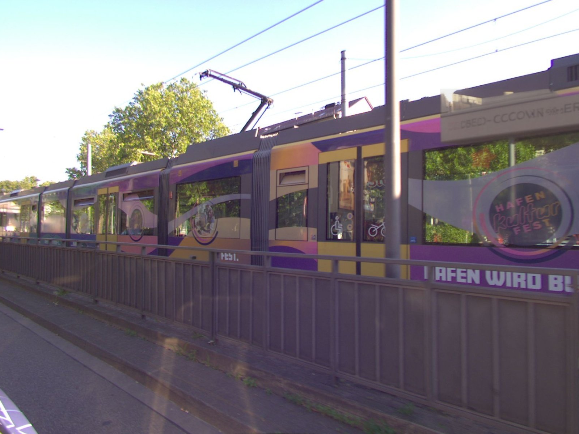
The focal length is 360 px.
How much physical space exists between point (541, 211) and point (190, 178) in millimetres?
6662

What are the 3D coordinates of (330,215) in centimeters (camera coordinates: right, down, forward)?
(76, -2, 671)

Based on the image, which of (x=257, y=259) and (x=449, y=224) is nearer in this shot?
(x=449, y=224)

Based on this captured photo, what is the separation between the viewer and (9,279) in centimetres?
807

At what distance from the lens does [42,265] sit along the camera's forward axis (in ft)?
22.8

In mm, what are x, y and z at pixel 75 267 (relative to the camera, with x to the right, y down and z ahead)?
(-3517, 802, 5853)

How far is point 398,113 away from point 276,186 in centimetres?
421

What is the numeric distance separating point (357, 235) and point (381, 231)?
44 cm

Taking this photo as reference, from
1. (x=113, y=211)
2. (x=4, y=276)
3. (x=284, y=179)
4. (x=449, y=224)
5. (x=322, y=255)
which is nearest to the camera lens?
(x=449, y=224)

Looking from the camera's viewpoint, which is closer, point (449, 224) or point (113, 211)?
point (449, 224)

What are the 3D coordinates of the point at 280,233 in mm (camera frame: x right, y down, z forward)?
(-159, 295, 6470)

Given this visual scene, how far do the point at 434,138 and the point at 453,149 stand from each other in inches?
12.4

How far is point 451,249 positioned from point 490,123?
61.7 inches

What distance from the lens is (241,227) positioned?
717 centimetres

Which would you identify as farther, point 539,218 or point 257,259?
point 257,259

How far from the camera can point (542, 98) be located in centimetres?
411

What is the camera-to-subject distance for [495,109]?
4.40 metres

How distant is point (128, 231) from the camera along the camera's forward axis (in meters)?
10.2

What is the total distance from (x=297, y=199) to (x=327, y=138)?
118 centimetres

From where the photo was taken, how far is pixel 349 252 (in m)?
5.56

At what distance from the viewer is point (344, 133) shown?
574 centimetres

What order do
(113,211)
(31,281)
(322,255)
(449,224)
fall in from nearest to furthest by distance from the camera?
(449,224)
(322,255)
(31,281)
(113,211)

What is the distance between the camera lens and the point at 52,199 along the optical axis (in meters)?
14.5
